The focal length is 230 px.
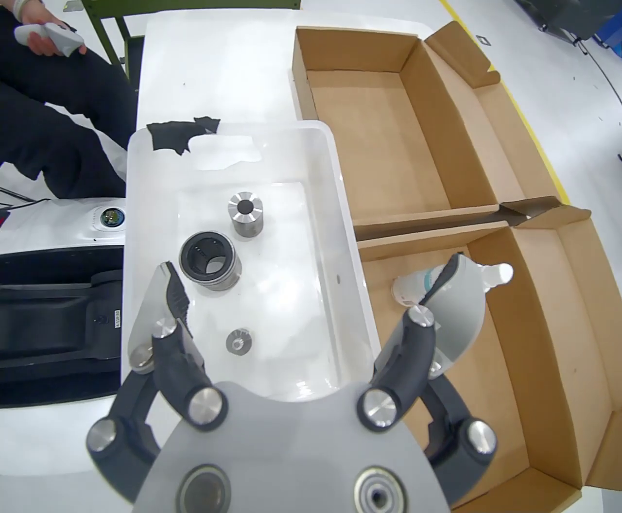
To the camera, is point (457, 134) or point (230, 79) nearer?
point (457, 134)

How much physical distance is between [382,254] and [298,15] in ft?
1.64

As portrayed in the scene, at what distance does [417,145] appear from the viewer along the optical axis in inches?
14.49

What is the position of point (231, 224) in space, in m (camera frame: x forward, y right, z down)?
(0.298, -0.092, -0.028)

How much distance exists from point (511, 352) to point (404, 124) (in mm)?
372

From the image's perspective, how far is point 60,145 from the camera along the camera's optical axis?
41.6 cm

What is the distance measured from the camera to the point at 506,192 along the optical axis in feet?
1.04

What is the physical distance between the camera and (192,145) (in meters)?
0.24

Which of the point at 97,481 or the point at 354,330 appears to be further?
the point at 97,481

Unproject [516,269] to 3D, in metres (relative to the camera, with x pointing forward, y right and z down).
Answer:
(0.266, 0.262, 0.029)

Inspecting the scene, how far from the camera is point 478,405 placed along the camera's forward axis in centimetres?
26.7

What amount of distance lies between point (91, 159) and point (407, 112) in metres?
0.64

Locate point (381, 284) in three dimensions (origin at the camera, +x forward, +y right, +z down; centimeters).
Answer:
(29.7, 10.1, 4.9)

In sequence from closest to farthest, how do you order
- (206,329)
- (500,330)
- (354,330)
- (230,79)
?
1. (354,330)
2. (206,329)
3. (500,330)
4. (230,79)

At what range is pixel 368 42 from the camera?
0.35 metres

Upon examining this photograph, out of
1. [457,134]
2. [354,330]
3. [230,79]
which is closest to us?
[354,330]

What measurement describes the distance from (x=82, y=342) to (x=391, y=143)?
75.6 cm

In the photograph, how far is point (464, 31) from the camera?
34.4 centimetres

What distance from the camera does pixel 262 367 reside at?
0.845ft

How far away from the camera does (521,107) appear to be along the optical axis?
1.35m

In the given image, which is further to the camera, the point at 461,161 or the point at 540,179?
the point at 540,179

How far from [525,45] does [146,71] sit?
9.237 ft

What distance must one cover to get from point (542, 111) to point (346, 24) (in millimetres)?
1838
